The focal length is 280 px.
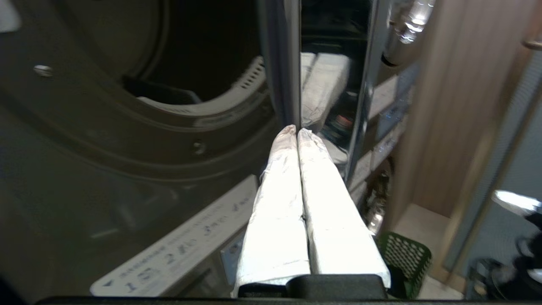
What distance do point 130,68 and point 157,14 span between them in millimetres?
70

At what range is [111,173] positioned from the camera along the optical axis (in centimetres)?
31.3

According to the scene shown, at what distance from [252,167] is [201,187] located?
0.116m

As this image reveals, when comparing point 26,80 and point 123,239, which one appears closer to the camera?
point 26,80

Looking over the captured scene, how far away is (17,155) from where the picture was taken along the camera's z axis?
24.2 cm

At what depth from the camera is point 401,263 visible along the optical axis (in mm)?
1548

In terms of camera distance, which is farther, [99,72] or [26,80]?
[99,72]

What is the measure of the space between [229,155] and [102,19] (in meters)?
0.250

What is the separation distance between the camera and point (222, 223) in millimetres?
488

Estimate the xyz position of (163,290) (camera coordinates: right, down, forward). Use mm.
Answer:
(-163, 204, 421)

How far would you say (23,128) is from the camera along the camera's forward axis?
241mm

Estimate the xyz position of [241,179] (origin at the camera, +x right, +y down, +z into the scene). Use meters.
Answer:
(-0.052, 0.042, 0.500)

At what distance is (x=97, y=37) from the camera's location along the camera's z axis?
269mm

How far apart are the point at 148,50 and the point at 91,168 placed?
5.65 inches

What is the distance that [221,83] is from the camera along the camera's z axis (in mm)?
404

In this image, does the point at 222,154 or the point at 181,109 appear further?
the point at 222,154

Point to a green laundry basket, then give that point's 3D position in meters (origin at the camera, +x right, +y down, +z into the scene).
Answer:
(402, 259), at (0.738, 0.572, 1.540)

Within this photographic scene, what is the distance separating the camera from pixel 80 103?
271 millimetres
